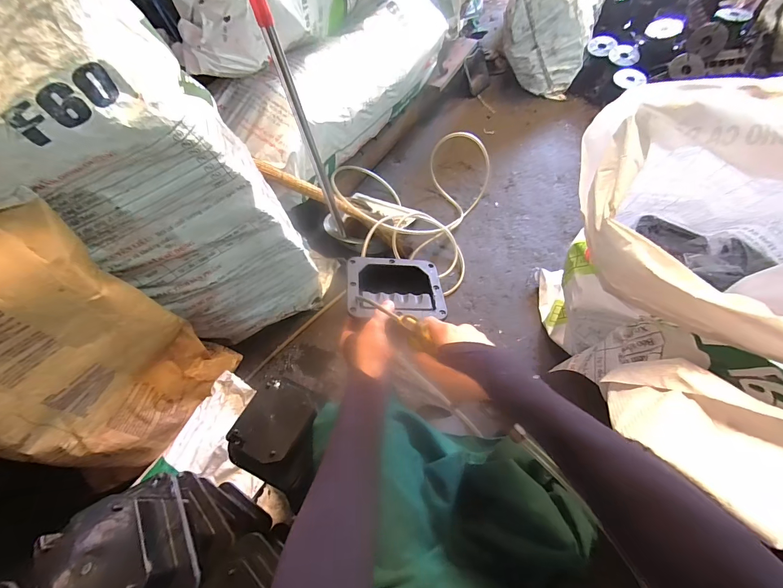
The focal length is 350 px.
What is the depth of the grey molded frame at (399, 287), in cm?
54.2
